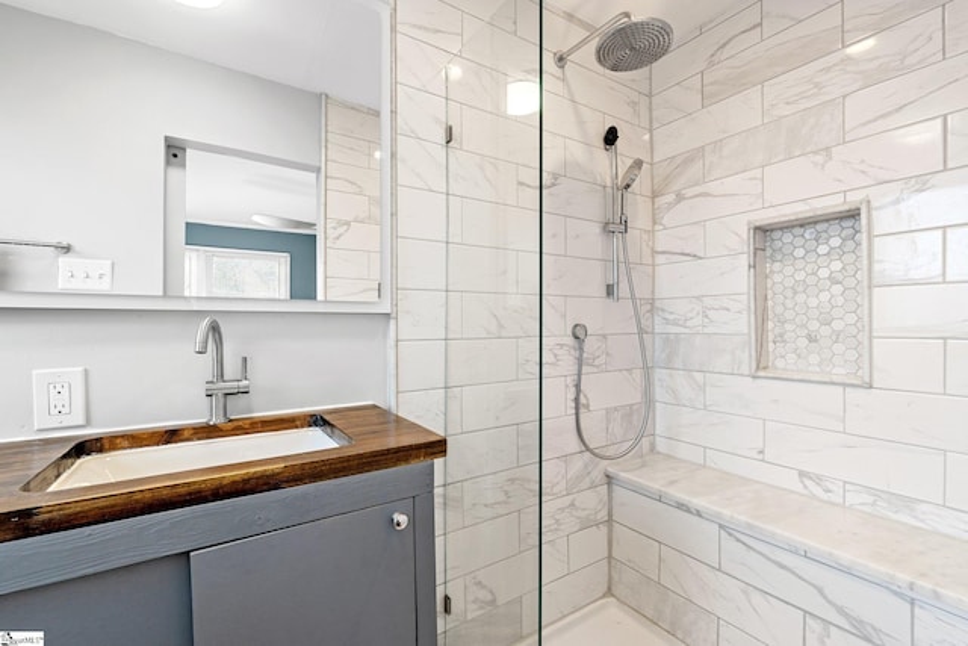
larger camera distance the shower niche at column 811, row 295 or the bathroom sink:
shower niche
the shower niche at column 811, row 295 - width (m):
0.35
estimated depth of the white subway tile at column 856, row 164 (m):
1.37
the shower niche at column 811, row 295 longest visible dimension (m):
0.49
object length the white subway tile at column 856, row 164 (m):
0.49
